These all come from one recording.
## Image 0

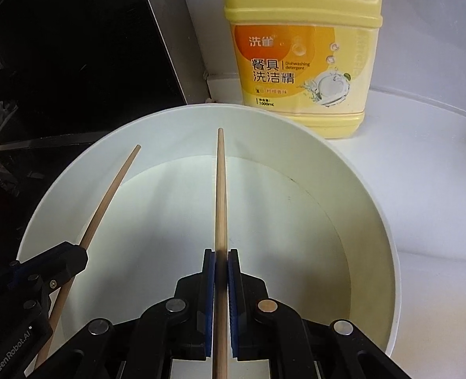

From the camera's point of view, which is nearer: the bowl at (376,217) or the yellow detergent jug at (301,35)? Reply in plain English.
It looks like the bowl is nearer.

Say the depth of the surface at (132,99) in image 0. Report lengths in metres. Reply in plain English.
Looks like 0.275 m.

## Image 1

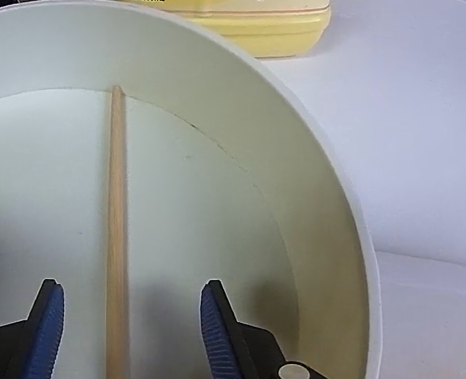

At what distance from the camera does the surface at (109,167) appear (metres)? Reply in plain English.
Looks like 0.195 m.

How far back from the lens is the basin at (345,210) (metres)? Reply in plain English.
Around 0.130 m.

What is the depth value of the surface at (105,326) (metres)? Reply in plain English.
I'd say 0.159 m.

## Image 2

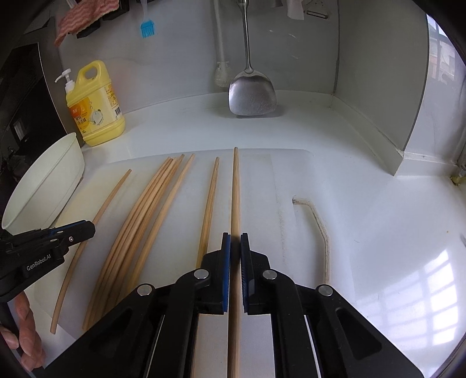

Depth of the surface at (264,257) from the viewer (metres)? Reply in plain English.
Around 0.096 m.

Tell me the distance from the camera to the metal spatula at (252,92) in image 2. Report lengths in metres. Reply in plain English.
The camera is 0.301 m from the metal spatula at (252,92) in image 2.

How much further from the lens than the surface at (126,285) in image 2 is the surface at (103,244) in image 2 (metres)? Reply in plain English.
0.031 m.

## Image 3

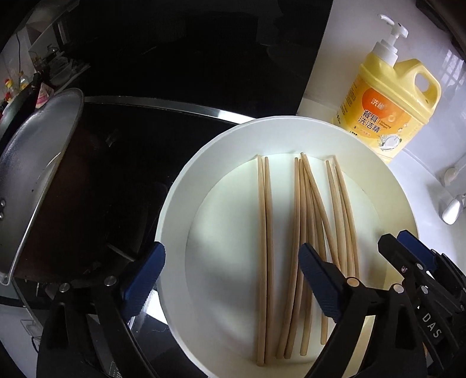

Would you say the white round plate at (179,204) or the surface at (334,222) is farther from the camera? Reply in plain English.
I'd go with the surface at (334,222).

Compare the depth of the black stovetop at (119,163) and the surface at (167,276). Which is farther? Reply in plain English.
It's the black stovetop at (119,163).

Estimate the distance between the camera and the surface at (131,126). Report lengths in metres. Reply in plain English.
I'd say 0.283 m.

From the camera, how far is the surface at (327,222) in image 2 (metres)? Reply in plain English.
The depth is 0.158 m.

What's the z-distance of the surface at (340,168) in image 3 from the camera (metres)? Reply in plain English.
Roughly 0.218 m.

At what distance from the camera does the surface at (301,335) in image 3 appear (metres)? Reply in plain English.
It's roughly 0.131 m from the lens.

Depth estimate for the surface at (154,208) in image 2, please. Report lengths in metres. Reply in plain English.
Depth: 0.181 m.

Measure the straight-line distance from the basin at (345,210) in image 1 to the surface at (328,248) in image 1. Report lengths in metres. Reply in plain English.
Close to 0.018 m.

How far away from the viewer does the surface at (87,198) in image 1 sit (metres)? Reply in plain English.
Somewhere near 0.187 m.

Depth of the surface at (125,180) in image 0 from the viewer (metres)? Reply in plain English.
0.244 m.

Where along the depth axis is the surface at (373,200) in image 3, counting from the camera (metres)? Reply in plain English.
0.203 m, roughly.

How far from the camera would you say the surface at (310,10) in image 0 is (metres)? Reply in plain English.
Roughly 0.144 m from the viewpoint.

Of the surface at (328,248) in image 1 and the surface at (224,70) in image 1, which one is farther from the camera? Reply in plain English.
The surface at (224,70) in image 1 lies farther out.

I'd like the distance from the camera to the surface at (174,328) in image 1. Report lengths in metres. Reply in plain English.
It's about 0.161 m away.

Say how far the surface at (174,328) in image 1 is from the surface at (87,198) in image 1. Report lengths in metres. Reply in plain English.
Somewhere around 0.074 m.

